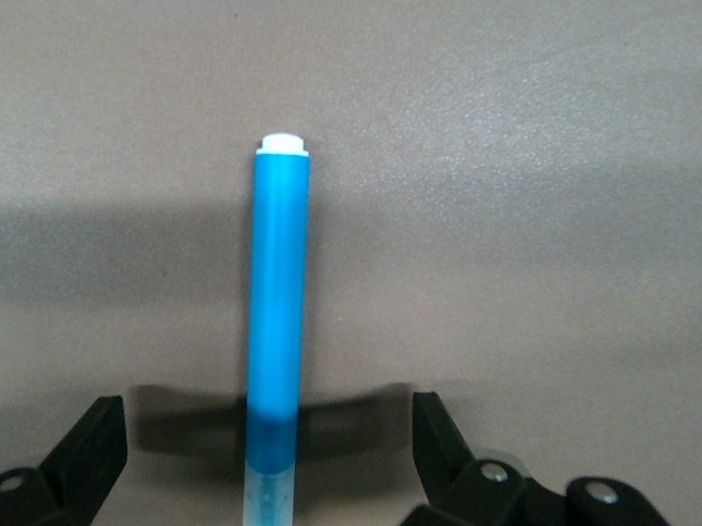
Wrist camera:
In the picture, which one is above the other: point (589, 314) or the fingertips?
point (589, 314)

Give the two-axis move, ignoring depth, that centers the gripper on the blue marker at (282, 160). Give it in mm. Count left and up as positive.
(-5, 80)

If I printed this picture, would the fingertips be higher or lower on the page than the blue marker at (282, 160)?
lower

